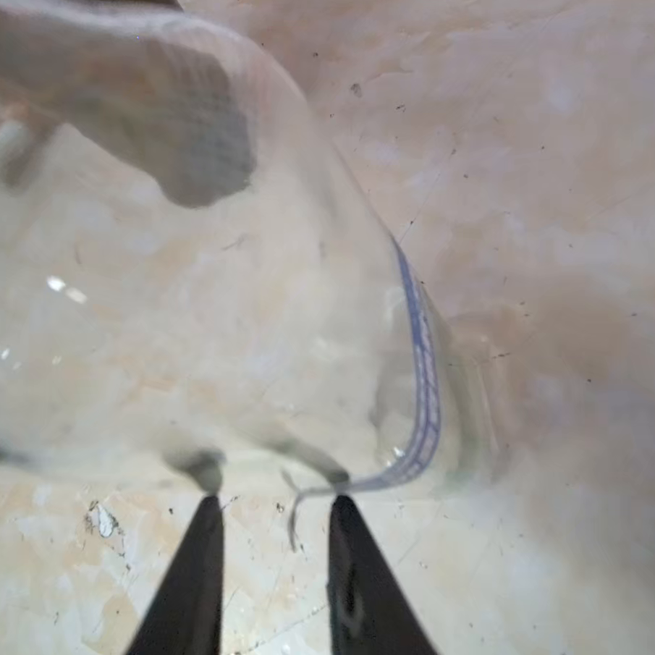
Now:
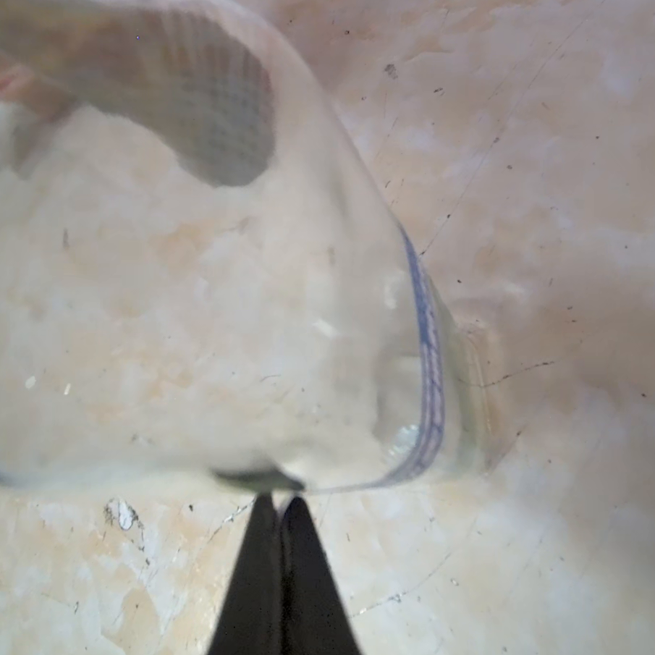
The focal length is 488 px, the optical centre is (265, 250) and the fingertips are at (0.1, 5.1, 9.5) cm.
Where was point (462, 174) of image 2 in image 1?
[423, 184]
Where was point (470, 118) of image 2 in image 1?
[429, 132]
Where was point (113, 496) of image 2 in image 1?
[94, 503]
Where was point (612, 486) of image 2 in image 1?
[564, 465]
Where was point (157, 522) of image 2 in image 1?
[137, 528]
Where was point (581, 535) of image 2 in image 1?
[538, 512]
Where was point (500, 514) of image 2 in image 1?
[464, 498]
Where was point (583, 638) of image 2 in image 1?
[541, 609]
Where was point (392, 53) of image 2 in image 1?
[357, 74]
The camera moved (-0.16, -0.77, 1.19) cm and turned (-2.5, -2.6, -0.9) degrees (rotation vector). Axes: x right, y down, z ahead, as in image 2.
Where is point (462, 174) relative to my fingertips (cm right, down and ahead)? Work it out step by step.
In image 1: (423, 184)
Lens distortion: small
Corrected for the turn = (423, 184) rotated by (2.5, 2.6, 0.9) degrees = (450, 164)
Shift in x = 450 − 462 = -12 px
Pixels from centre = 450 − 265 = 185 px
Depth = (focal length × move right − pixels from centre × move ahead) ÷ shift = (488 × (-0.16) − 185 × 1.19) ÷ (-12) = (-78.08 − 220.15) ÷ (-12) = -298.23 ÷ (-12) = 24.9 cm
Right of the camera ≈ 10.0 cm
Down from the camera ≈ -3.6 cm
Offset = (right, down, depth) − fingertips = (10.0, -3.6, 24.9) − (0.1, 5.1, 9.5) = (9.9, -8.7, 15.4) cm
Between the fingers? no
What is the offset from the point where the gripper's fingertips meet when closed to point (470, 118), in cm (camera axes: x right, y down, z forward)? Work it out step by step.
In image 1: (429, 132)
Lens distortion: small
Corrected for the turn = (429, 132) rotated by (2.5, 2.6, 0.9) degrees = (458, 110)
Shift in x = 458 − 470 = -12 px
Pixels from centre = 458 − 265 = 193 px
Depth = (focal length × move right − pixels from centre × move ahead) ÷ shift = (488 × (-0.16) − 193 × 1.19) ÷ (-12) = (-78.08 − 229.67) ÷ (-12) = -307.75 ÷ (-12) = 25.6 cm
Right of the camera ≈ 10.8 cm
Down from the camera ≈ -6.5 cm
Offset = (right, down, depth) − fingertips = (10.8, -6.5, 25.6) − (0.1, 5.1, 9.5) = (10.7, -11.6, 16.1) cm
Between the fingers? no
